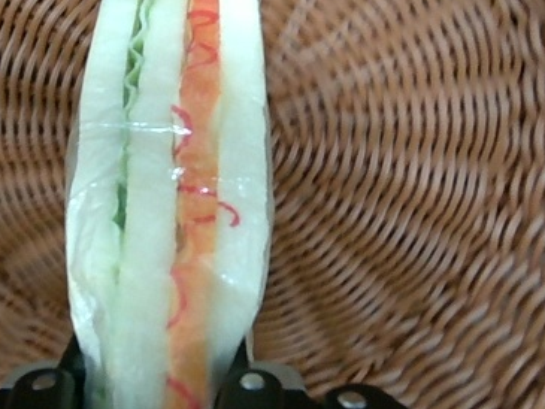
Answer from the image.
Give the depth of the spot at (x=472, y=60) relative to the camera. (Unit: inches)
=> 8.1 inches.
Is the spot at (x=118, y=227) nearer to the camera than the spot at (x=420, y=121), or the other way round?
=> The spot at (x=118, y=227).
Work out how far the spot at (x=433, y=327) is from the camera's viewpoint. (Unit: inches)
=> 9.2 inches.
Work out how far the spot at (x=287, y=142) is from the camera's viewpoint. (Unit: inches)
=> 8.4 inches.
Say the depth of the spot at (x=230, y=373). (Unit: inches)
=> 4.9 inches.
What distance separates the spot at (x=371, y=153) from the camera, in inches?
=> 8.6 inches.
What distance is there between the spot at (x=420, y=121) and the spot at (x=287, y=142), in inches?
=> 1.9 inches.
